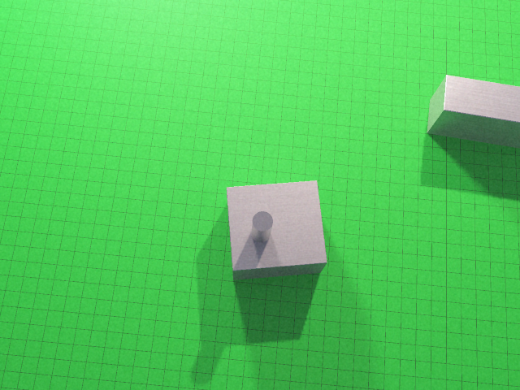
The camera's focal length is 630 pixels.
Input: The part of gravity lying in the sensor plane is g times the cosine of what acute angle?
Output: 72 degrees
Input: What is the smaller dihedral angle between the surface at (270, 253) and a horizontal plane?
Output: 0 degrees
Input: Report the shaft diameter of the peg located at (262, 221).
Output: 24mm
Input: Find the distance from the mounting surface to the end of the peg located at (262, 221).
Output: 58mm
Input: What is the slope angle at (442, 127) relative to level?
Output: 90 degrees
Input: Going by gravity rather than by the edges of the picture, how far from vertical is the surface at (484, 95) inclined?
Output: 90 degrees
